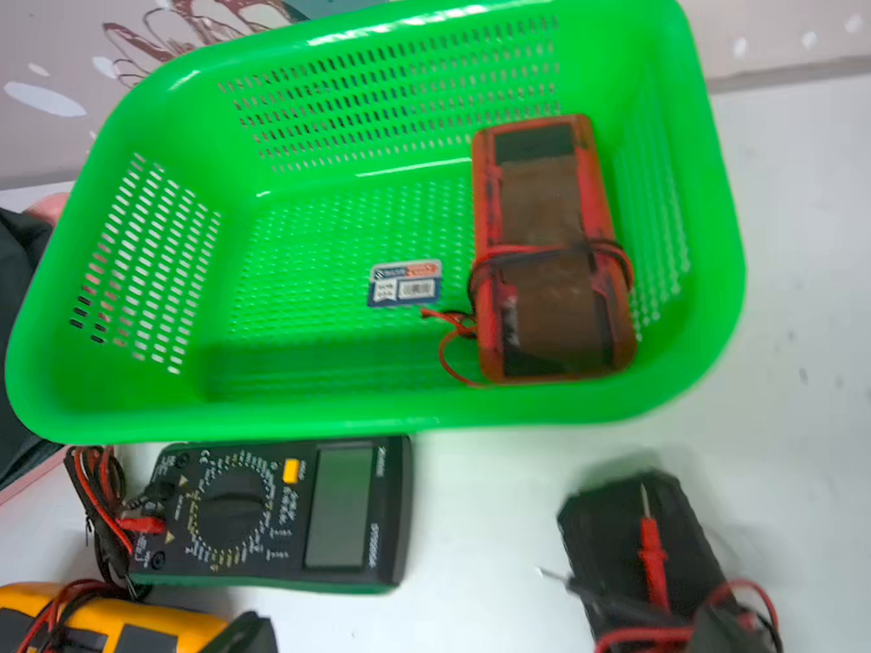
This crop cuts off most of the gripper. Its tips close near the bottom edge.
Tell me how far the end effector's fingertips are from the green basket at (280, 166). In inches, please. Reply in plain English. The separation between the fingertips and the green basket at (280, 166) measures 14.8in.
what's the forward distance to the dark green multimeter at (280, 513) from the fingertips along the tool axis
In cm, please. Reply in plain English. In the pointing direction, the distance still to close between the jaws and the dark green multimeter at (280, 513) is 13.1cm.
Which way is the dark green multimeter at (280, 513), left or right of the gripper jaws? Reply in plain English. The lateral correction needed for the dark green multimeter at (280, 513) is to the left.
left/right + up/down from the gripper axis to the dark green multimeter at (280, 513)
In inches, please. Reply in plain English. In the gripper's own frame, pointing the fingers straight at the dark green multimeter at (280, 513) calls for a shift of 4.6in left and 3.4in down.
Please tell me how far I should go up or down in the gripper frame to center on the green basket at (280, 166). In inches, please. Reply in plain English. The up/down move of the end effector in its own frame that lines it up with the green basket at (280, 166) is 3.1in up.
